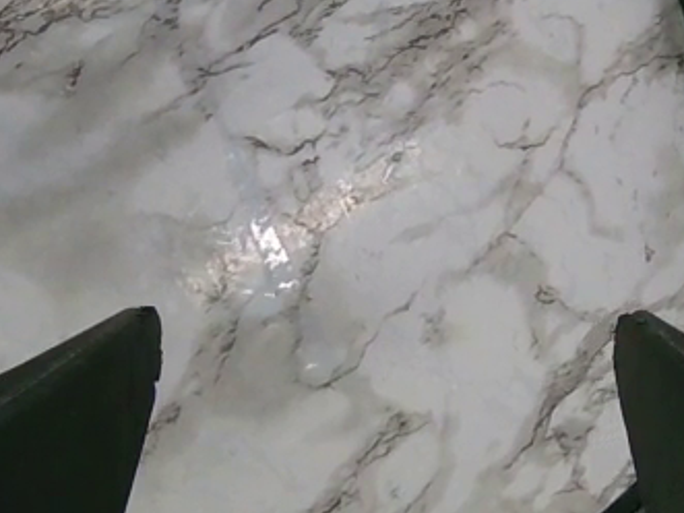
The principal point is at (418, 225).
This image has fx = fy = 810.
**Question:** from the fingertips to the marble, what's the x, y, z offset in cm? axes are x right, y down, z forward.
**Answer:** [-4.6, -8.7, 13.4]

